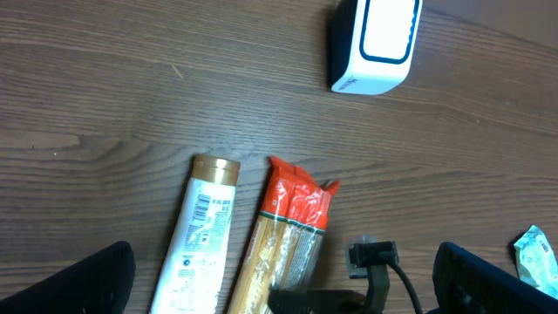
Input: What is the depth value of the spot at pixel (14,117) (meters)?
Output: 0.269 meters, roughly.
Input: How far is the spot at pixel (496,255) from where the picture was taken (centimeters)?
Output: About 47.9 centimeters.
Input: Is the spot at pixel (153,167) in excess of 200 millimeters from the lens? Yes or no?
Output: Yes
